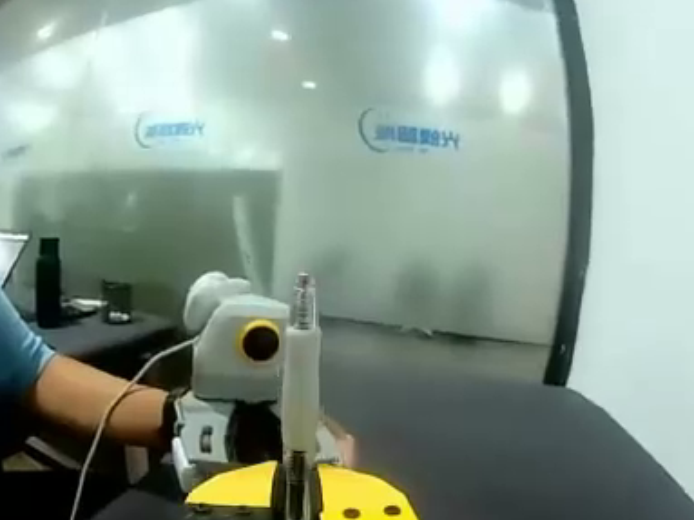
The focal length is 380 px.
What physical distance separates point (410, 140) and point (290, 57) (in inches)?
15.28

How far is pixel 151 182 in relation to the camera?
98.3 cm

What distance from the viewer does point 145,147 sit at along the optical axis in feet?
3.216

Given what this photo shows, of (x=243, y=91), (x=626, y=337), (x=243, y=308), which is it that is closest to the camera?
(x=243, y=308)

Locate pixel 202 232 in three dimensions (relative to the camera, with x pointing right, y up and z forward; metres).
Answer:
(-0.383, 0.076, 0.972)

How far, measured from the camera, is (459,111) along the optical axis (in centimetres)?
87.8

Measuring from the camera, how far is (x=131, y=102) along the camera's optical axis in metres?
0.980

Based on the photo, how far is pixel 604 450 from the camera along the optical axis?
0.457m

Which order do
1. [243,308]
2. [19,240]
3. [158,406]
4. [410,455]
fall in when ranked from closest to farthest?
[243,308] → [158,406] → [410,455] → [19,240]

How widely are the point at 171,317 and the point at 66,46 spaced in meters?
1.148

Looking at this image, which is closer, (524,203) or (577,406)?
(577,406)

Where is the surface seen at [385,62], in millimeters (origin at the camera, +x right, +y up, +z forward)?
(108, 506, 893)

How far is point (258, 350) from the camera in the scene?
22.3cm

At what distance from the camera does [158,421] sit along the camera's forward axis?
29.3 centimetres

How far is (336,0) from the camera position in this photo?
896 mm

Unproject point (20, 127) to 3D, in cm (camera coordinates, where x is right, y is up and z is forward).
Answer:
(-126.1, 56.7, 105.0)

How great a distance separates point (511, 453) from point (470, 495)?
0.140 m

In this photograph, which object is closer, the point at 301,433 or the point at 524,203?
the point at 301,433

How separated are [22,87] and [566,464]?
2.017m

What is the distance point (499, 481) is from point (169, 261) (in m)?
0.947

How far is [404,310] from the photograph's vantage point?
0.918m

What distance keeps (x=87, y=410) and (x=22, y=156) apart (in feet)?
4.446
